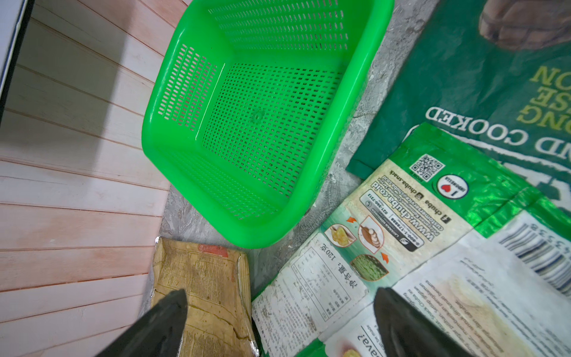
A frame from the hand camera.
The gripper is lined up with the green basket at x=260, y=84 once it moves 0.03 metres left and 0.07 metres up.
Measured at the fingertips, my distance to the dark green bag at x=482, y=82 is 0.23 metres.
The along-axis distance from the fingertips to the green basket at x=260, y=84 works out to 0.31 metres.
